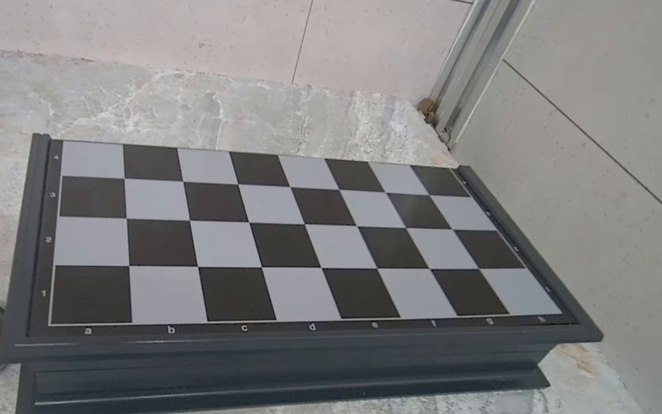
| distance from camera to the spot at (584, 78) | 41.5 centimetres |
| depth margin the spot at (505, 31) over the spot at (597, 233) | 9.2 centimetres |
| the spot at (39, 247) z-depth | 16.5 centimetres |
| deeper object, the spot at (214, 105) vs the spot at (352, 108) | the spot at (352, 108) |
